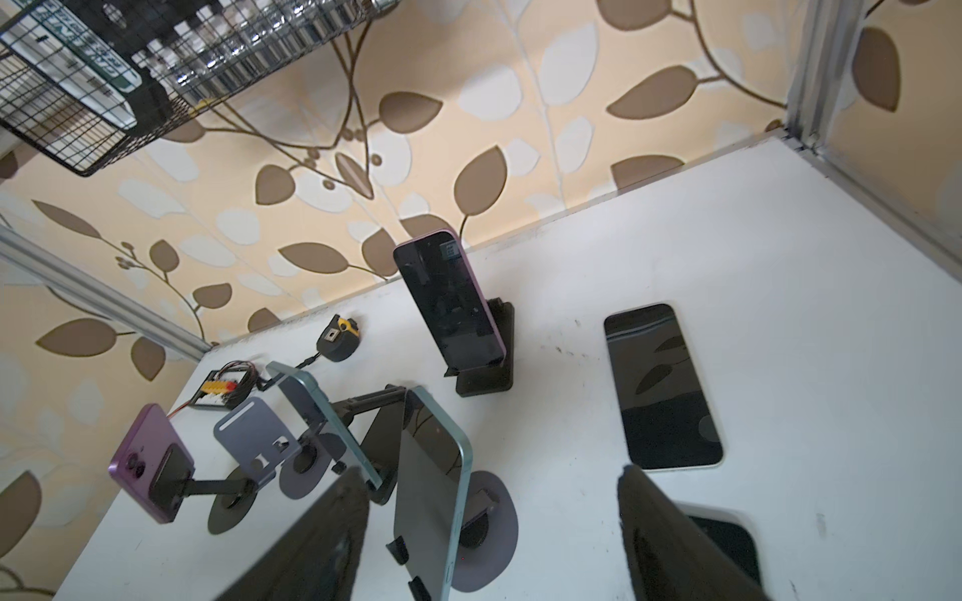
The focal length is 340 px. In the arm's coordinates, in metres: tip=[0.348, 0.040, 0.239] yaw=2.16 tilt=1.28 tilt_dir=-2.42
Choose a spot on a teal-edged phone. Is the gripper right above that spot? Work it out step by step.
Teal-edged phone: pixel (432, 494)
Going straight down, the gripper lands at: (616, 583)
Gap right in the image ≈ -0.093 m
Gap up in the image ≈ 0.038 m
Image right, in the arm's axes = (cos(yaw), sin(yaw)) = (cos(2.16), sin(2.16)) = (-0.556, 0.831)
Image up, in the arm's axes = (-sin(yaw), cos(yaw)) = (-0.831, -0.556)
Move = gap right * image right + gap up * image up = -0.093 * (-0.556, 0.831) + 0.038 * (-0.831, -0.556) = (0.020, -0.098) m
Target = tip + move = (0.348, 0.040) + (0.020, -0.098) = (0.368, -0.058) m
Length of the move = sqrt(0.020^2 + (-0.098)^2) = 0.100 m
Lined up (within 0.02 m)? 0.100 >= 0.02, so no
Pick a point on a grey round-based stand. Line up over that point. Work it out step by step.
Grey round-based stand: pixel (494, 524)
Going straight down, the gripper lands at: (616, 583)
Gap right in the image ≈ -0.095 m
Gap up in the image ≈ 0.043 m
Image right, in the arm's axes = (cos(yaw), sin(yaw)) = (cos(2.16), sin(2.16)) = (-0.556, 0.831)
Image up, in the arm's axes = (-sin(yaw), cos(yaw)) = (-0.831, -0.556)
Move = gap right * image right + gap up * image up = -0.095 * (-0.556, 0.831) + 0.043 * (-0.831, -0.556) = (0.017, -0.103) m
Target = tip + move = (0.348, 0.040) + (0.017, -0.103) = (0.365, -0.063) m
Length of the move = sqrt(0.017^2 + (-0.103)^2) = 0.104 m
Lined up before the move (within 0.02 m)? 0.104 >= 0.02, so no
